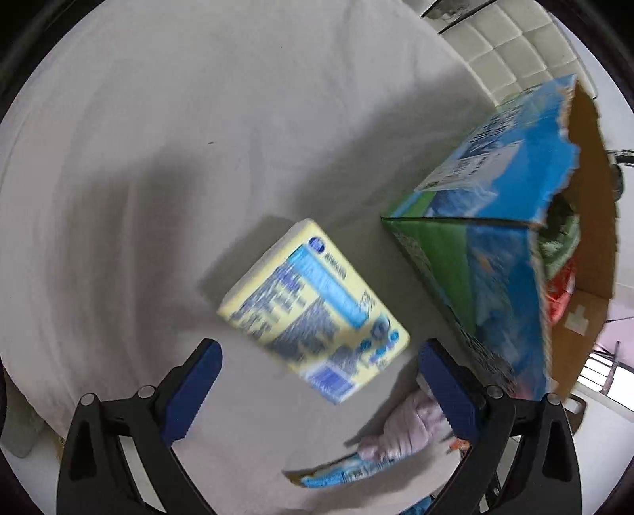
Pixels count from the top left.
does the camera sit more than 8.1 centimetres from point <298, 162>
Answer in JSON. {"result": true}
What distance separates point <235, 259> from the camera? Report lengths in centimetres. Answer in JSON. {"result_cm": 16.5}
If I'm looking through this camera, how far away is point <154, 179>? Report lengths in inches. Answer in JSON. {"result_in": 5.7}
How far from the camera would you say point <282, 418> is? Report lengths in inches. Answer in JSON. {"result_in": 7.3}
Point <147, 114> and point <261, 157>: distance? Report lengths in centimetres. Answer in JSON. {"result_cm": 10.7}
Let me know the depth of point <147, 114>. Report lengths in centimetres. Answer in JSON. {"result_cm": 12.8}
